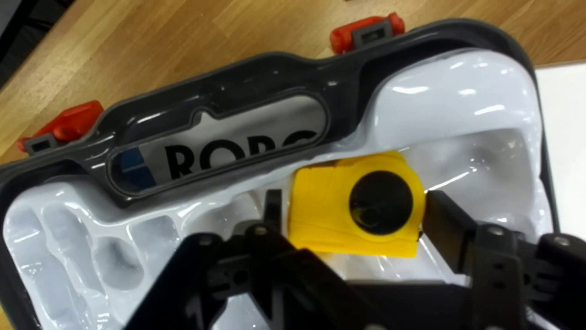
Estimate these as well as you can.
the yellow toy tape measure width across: 6.4 cm
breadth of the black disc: 3.0 cm
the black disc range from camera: 16.0 cm
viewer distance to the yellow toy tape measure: 16.1 cm
